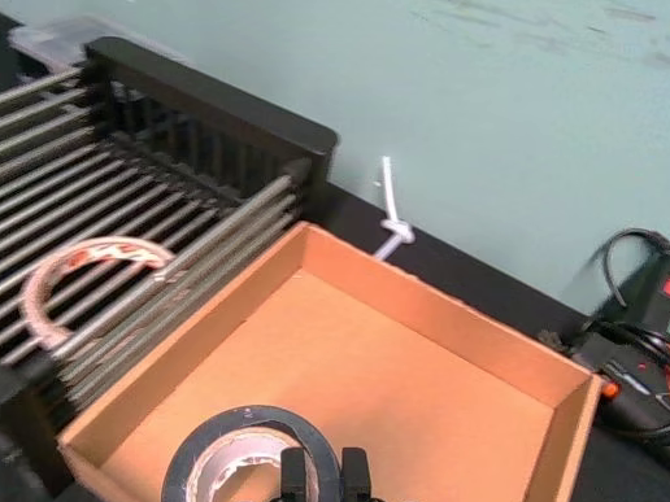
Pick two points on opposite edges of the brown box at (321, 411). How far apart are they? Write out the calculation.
Real size ≈ 21.1 cm
Edges: (143, 360), (572, 483)
Apparent size = √((572 − 143)² + (483 − 360)²) = 446 px
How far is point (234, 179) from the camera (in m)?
0.38
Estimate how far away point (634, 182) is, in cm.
30.5
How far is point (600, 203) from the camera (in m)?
0.32
